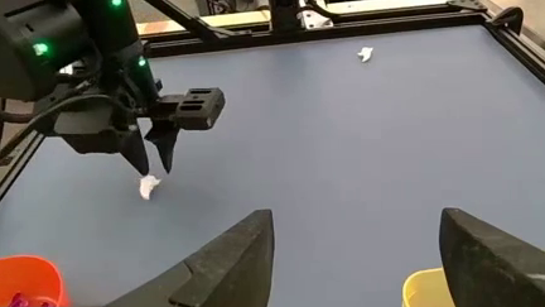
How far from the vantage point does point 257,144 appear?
20.78 inches

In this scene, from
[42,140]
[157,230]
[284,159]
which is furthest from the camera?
[42,140]

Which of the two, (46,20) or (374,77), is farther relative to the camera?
(374,77)

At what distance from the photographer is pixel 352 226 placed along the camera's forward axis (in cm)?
40.1

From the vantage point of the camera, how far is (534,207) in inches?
15.10

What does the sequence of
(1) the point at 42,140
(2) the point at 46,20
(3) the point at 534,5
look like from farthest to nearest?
(3) the point at 534,5, (1) the point at 42,140, (2) the point at 46,20

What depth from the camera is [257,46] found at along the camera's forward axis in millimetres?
762

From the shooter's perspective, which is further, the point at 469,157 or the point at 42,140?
the point at 42,140

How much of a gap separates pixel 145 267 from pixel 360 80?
0.40 metres

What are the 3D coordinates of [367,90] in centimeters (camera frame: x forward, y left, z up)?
(59.4, -14.1, 9.3)

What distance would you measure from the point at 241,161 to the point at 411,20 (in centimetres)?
44.8

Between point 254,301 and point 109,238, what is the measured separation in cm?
39.6

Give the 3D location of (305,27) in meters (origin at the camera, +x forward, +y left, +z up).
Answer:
(0.756, -0.063, 0.231)

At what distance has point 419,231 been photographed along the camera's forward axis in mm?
384

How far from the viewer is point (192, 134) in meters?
0.57

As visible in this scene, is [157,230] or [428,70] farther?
[428,70]

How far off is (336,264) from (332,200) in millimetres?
82

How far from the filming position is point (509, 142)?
46.4 cm

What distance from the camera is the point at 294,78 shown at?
649 millimetres

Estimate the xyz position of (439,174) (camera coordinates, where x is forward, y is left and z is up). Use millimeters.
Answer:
(440, -187, -24)

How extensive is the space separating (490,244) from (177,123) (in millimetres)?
347

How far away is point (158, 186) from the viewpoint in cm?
49.3

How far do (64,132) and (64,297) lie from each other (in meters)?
0.13
